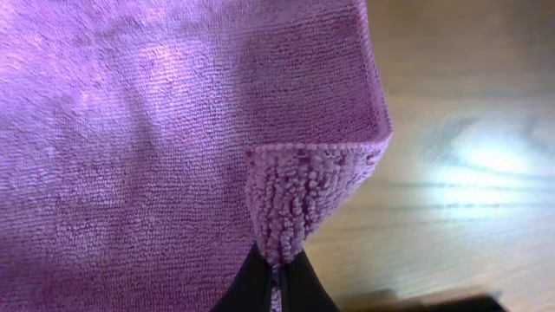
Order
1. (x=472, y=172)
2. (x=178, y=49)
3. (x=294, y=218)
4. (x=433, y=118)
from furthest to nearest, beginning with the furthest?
(x=472, y=172)
(x=433, y=118)
(x=178, y=49)
(x=294, y=218)

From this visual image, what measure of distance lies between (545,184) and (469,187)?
0.079 m

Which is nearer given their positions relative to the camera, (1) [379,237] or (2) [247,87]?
(2) [247,87]

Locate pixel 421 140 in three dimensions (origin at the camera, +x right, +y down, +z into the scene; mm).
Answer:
(103, -10, 197)

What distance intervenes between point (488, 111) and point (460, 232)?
110 millimetres

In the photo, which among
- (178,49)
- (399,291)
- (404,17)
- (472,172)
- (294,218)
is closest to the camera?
(294,218)

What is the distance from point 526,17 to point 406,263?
200mm

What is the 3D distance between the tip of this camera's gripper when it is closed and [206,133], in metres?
0.066

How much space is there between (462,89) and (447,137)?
0.112ft

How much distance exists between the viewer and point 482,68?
184 mm

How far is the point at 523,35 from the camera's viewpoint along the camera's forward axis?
18.0 centimetres

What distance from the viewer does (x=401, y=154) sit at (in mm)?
198

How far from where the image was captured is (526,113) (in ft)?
0.676

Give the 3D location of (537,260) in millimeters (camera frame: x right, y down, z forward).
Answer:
(267, 107, 284)

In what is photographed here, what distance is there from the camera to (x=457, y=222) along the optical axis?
23.8 centimetres

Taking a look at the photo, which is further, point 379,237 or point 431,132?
point 379,237

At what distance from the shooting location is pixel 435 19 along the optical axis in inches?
6.47

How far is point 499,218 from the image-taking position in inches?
9.74

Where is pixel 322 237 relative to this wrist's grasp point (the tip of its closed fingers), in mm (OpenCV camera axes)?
(36, 28, 119)

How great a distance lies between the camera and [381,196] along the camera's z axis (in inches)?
8.25

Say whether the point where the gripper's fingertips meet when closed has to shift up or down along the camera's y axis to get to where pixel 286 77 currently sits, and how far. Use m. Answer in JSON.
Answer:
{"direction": "up", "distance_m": 0.071}

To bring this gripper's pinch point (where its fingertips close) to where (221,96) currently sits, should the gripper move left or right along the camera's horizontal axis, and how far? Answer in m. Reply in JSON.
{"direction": "left", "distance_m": 0.025}

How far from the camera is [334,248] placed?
0.221 m

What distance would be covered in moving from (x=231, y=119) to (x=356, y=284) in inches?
7.66

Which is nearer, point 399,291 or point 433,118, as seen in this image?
point 433,118

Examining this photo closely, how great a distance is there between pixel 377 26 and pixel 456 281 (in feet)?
0.840

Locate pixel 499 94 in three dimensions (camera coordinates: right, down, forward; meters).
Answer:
(0.156, -0.042, 0.194)
